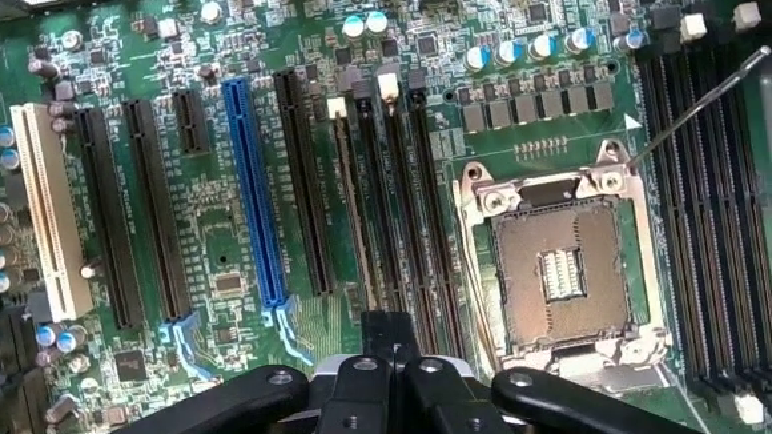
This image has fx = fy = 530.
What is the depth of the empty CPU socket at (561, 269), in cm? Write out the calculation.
Real span ≈ 7.9 cm
Edges: (547, 176), (577, 370)
Span in pixels = √((577 − 547)² + (370 − 176)²) = 196 px
Distance from the camera = focal length × real span ÷ span in pixels = 530 × 7.9 ÷ 196 = 21.4 cm
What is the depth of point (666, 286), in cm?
21.4
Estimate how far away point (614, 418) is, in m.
0.09
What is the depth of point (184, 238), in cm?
21.7
